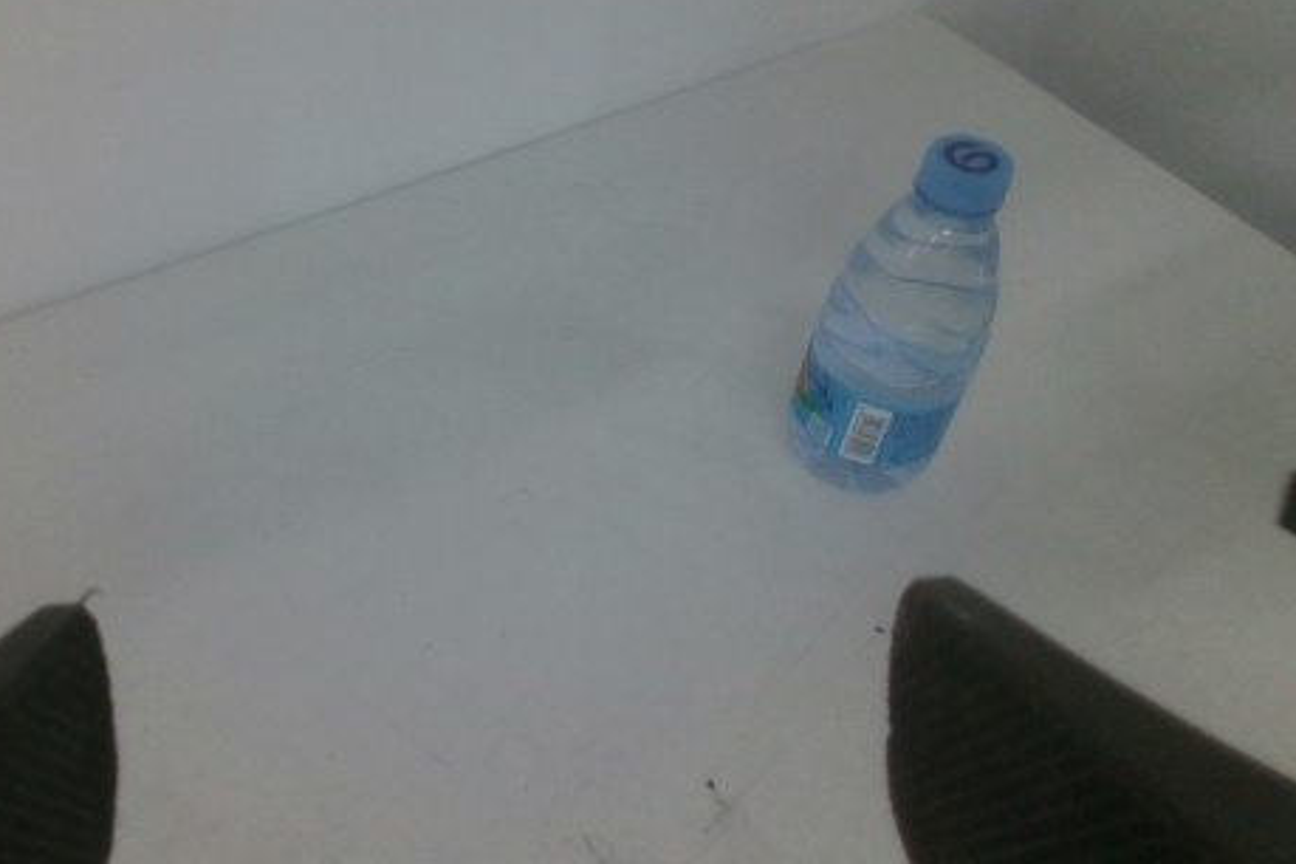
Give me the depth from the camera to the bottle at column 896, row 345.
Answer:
Roughly 49.5 cm from the viewpoint.
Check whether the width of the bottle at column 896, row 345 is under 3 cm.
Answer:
Nope
